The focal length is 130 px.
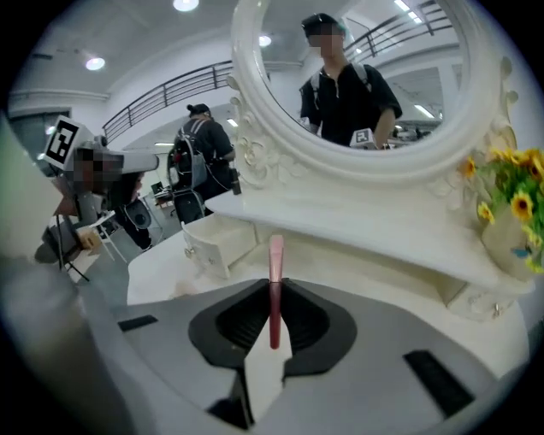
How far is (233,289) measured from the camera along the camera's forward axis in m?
0.084

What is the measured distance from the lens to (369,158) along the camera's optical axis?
0.170 m

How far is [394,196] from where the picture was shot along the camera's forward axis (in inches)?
6.59

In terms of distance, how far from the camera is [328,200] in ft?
0.793

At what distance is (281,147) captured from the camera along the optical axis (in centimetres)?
26.1

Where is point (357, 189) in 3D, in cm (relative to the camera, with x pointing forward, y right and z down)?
(20.4, 15.4, -5.1)

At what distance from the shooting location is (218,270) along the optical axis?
8.61 inches

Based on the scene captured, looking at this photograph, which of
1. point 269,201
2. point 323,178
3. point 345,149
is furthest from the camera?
point 269,201

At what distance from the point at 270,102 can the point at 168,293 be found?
1.448 feet

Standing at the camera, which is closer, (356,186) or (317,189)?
(356,186)

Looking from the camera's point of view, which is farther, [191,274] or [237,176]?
[237,176]

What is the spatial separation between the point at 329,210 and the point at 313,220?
4.4cm

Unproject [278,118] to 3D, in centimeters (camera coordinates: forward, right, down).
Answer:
(22.6, 1.2, -20.2)

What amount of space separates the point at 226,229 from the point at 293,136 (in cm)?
28.7

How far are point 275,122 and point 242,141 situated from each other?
12.5 centimetres

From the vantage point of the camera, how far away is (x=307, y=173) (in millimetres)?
258

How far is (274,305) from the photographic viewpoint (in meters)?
0.097
